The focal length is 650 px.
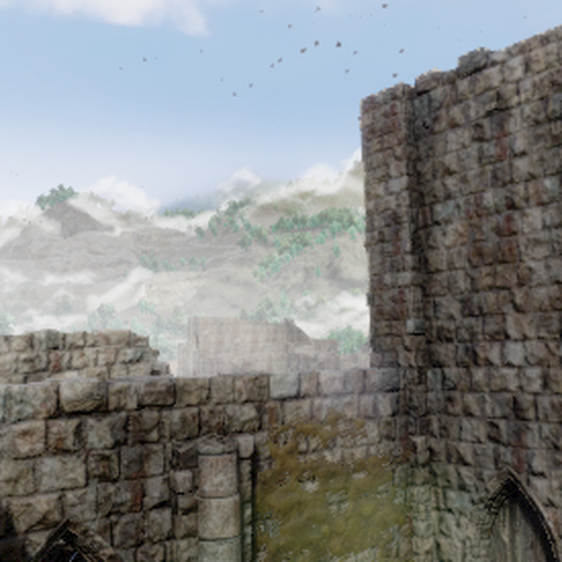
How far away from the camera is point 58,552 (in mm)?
12996

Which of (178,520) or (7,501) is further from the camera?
(178,520)

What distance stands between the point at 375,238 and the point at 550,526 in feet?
21.5

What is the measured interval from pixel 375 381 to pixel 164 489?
15.3ft

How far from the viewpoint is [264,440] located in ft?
36.1

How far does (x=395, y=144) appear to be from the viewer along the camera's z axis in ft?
44.9

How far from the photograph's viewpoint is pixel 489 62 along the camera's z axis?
1221cm

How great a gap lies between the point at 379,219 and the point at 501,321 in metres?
3.61

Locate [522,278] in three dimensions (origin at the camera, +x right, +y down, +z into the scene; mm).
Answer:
(4387, -40, 11466)

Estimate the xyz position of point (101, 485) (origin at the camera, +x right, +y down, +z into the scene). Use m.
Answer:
(-2.44, 2.82, 9.34)

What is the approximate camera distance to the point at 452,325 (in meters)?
12.7

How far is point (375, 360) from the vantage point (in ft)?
45.9

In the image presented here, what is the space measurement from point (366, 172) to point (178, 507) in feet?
26.5

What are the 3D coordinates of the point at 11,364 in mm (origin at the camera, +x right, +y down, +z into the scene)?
(-4956, 1552, 12707)

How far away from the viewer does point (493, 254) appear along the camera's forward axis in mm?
11985

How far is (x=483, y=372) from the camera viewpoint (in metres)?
12.1

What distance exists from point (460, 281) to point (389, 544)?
528cm

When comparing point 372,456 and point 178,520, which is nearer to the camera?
point 178,520

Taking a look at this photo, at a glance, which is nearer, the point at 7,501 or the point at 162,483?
the point at 7,501

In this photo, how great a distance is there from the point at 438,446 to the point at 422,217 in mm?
4688

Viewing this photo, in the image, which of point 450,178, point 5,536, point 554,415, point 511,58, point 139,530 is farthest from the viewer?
point 450,178

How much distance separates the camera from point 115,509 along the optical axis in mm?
9421

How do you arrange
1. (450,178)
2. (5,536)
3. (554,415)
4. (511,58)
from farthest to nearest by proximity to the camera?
(450,178) > (511,58) > (554,415) > (5,536)
